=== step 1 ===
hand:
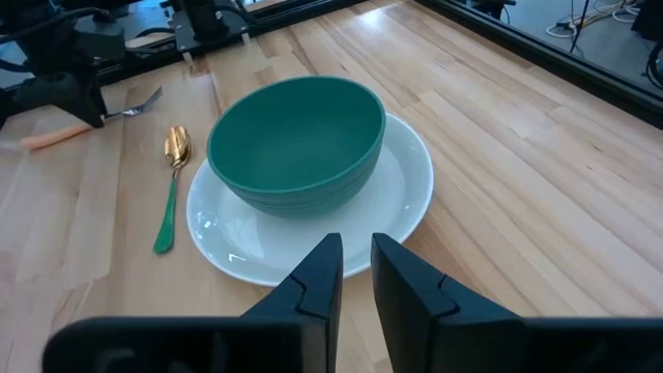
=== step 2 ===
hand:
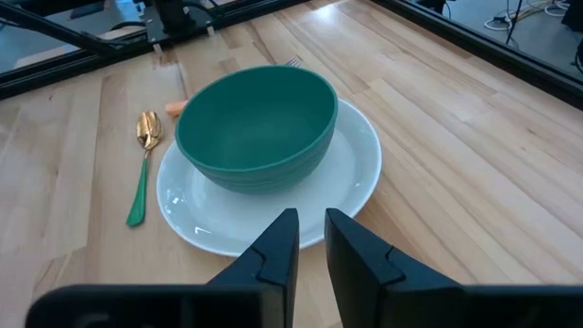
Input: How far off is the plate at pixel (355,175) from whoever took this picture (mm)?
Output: About 300 millimeters.
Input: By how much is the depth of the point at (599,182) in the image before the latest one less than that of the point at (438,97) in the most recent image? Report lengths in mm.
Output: 88 millimeters.
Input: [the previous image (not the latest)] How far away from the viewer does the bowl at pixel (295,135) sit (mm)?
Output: About 348 millimeters.
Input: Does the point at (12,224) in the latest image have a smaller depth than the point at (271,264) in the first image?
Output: No.
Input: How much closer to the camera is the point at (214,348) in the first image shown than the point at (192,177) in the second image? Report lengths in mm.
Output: 296 millimeters.
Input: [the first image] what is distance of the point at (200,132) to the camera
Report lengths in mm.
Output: About 433 millimeters.
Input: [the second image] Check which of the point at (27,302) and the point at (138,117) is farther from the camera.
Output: The point at (138,117).
